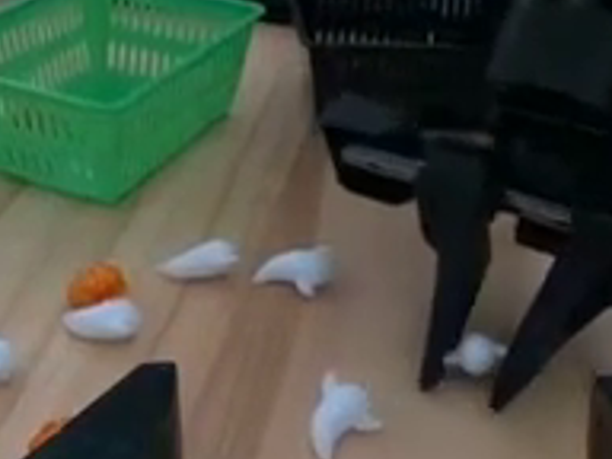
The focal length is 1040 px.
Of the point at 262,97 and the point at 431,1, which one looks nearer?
the point at 262,97

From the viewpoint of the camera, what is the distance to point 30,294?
0.417 metres

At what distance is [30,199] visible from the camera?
1.575 feet

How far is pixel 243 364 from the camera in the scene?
38.7 cm

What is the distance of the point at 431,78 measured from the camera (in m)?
0.541

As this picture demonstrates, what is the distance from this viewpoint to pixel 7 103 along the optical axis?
0.456 m

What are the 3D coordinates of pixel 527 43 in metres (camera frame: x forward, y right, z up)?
(0.342, 0.074, 0.062)

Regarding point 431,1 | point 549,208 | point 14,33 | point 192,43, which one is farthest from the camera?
point 431,1

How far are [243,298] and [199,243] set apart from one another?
4.5cm

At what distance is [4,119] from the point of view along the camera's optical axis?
1.524 ft

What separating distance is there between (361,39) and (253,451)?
342mm

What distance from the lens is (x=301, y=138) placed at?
548 mm

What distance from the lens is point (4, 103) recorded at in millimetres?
457

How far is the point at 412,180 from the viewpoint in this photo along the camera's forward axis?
40.6cm

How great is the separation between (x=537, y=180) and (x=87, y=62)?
1.004ft

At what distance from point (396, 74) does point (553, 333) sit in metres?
0.211

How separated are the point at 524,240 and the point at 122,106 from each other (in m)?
0.179

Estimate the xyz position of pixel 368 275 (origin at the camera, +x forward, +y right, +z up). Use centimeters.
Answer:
(44.2, 2.7, -2.0)

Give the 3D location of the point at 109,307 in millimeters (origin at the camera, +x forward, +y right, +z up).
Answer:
(397, -74, -30)

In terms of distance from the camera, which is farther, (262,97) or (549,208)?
(262,97)

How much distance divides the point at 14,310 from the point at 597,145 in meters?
0.230

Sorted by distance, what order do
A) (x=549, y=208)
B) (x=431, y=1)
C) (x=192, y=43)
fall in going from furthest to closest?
(x=431, y=1), (x=192, y=43), (x=549, y=208)

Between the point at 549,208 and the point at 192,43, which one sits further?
the point at 192,43
